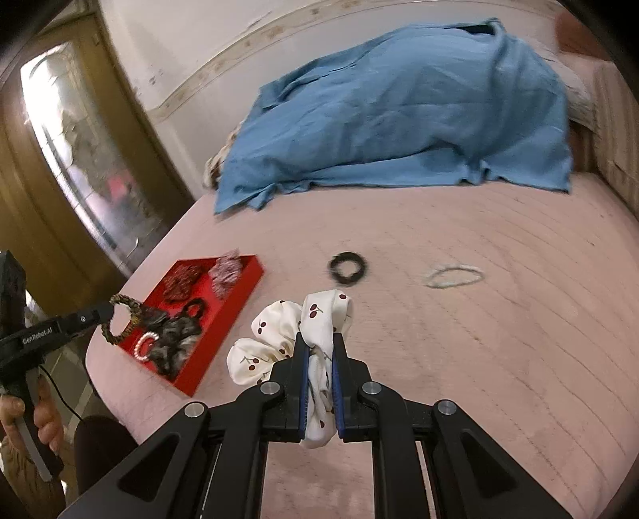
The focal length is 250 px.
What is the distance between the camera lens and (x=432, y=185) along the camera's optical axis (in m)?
0.422

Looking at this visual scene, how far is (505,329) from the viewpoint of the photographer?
19.2cm

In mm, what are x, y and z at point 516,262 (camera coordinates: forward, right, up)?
(236, 260, 17)

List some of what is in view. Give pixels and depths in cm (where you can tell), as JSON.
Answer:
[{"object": "white cherry-print scrunchie", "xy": [279, 331], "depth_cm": 12.6}, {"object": "tray", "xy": [224, 319], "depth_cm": 31.6}, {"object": "black hair tie", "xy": [347, 268]}, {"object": "pale bead bracelet", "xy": [453, 276]}, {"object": "blue sheet", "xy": [399, 111], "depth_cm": 40.4}]

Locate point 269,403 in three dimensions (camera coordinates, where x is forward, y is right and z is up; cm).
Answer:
(7.2, -1.5, -4.2)

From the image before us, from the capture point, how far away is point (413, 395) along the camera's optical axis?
7.45 inches

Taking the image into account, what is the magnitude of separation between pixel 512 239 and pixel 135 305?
49.7 cm

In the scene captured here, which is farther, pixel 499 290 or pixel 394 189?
pixel 394 189

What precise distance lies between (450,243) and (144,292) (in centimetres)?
67.3

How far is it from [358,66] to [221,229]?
596 mm

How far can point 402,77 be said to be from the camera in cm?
36.0

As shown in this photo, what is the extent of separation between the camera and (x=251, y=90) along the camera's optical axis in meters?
0.756

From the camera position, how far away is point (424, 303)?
0.843 ft

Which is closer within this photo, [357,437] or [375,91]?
[357,437]

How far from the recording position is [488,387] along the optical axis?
163mm

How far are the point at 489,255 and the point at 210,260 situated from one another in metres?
0.460

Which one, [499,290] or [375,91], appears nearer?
[499,290]

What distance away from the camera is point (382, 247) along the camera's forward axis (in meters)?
0.347
